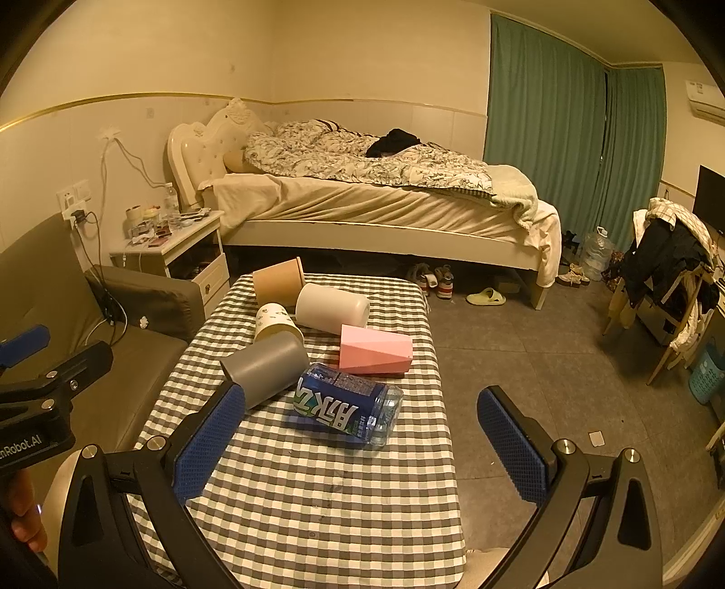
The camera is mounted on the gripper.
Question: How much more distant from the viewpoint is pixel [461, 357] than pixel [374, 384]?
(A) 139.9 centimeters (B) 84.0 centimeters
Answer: (B)

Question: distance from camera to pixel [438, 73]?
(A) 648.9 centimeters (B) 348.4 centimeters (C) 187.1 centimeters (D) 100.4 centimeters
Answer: (C)

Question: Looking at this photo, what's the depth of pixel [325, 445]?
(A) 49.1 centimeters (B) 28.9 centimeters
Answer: (B)

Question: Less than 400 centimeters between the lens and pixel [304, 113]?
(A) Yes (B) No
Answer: (A)

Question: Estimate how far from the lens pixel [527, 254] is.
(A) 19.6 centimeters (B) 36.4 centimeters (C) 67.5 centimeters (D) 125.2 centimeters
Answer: (D)

